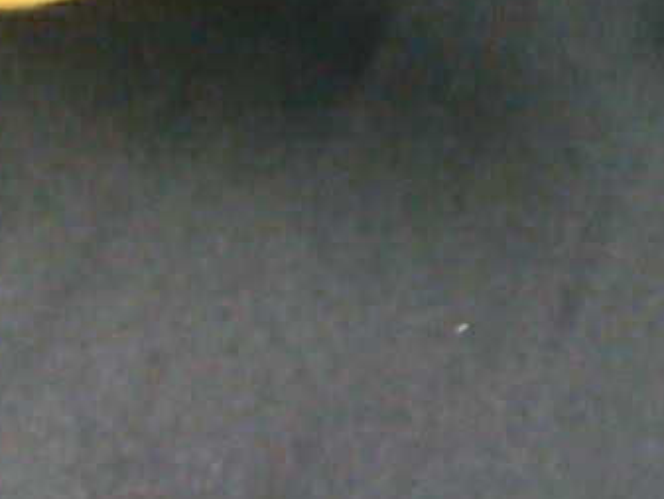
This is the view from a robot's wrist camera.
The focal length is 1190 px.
The camera is separated from pixel [359, 97] by 21.8 centimetres.
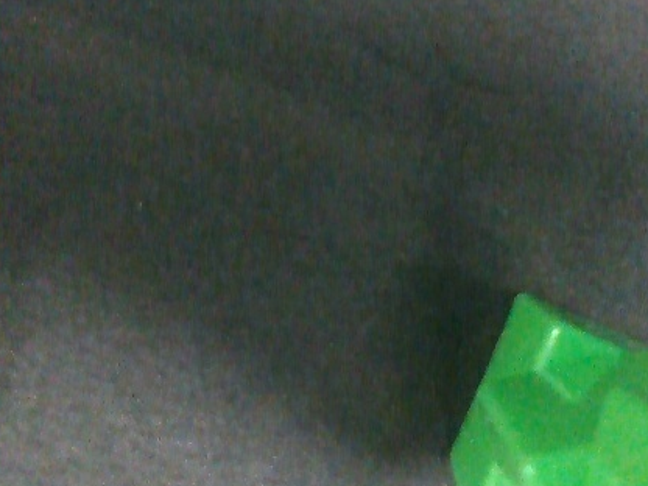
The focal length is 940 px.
The camera is separated from pixel [564, 24] by 15.8 centimetres.
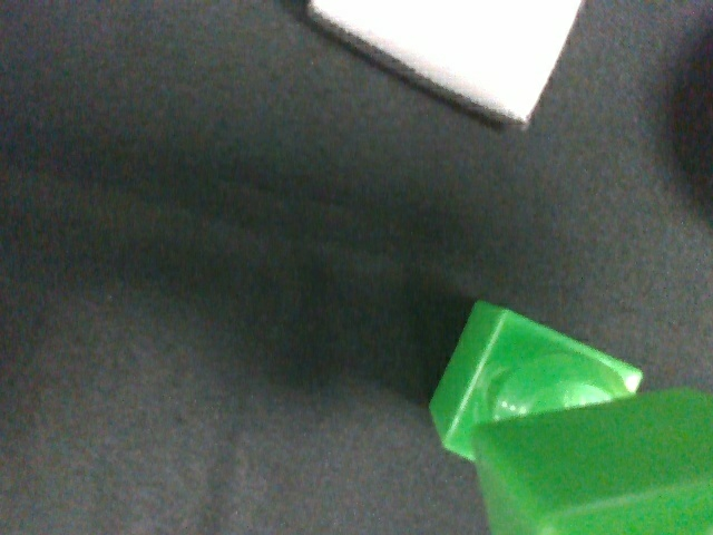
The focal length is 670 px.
The camera is separated from pixel [580, 255] by 17.5 centimetres.
